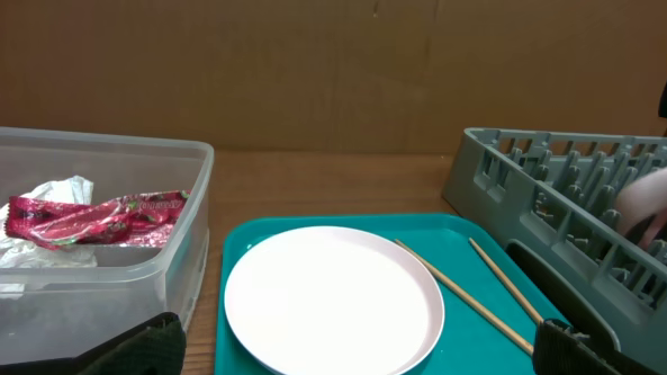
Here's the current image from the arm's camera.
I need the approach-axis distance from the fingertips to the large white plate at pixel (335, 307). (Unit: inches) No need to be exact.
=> Approximately 7 in.
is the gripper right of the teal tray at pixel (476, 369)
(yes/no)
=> No
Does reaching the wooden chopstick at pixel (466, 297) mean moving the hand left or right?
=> Right, that's it.
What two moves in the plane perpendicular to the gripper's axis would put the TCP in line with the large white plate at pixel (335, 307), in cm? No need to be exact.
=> Move 2 cm to the left and 15 cm down.
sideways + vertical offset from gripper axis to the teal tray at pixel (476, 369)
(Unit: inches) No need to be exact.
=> The in-plane displacement from the gripper axis to the teal tray at pixel (476, 369) amounts to 4 in to the right and 7 in down.
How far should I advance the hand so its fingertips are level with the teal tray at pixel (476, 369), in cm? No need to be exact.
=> 13 cm from the fingertips.
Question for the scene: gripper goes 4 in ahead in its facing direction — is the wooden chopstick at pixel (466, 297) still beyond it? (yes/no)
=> Yes
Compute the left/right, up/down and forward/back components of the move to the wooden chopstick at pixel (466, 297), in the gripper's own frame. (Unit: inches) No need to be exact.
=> The TCP reaches the wooden chopstick at pixel (466, 297) after a tool-frame translation of 4 in to the right, 7 in down and 8 in forward.
